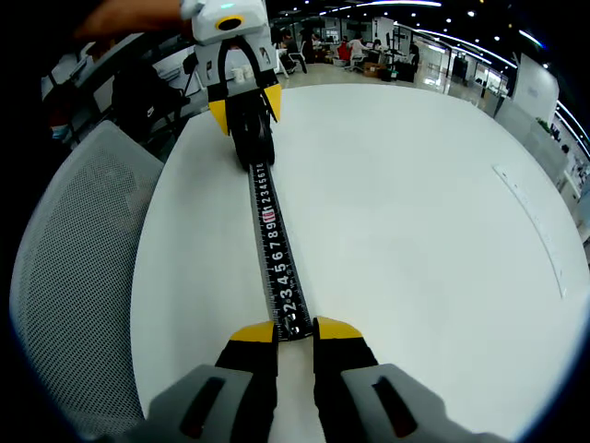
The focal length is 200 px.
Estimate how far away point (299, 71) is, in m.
3.465
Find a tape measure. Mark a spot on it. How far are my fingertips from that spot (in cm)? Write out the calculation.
Where the fingertips would meet: pixel (303, 317), depth ≈ 12.5 cm
Tape measure: pixel (283, 291), depth ≈ 12.7 cm
Ahead = object depth − fingertip depth = 12.7 − 12.5 = 0.2 cm
Right of the fingertips ≈ -1.4 cm
Down from the fingertips ≈ -1.9 cm
Straight-line distance = √(ahead² + right² + down²) = √(0.2² + (-1.4)² + (-1.9)²) = 2.4 cm
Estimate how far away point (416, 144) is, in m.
0.247
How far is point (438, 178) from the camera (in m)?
0.201
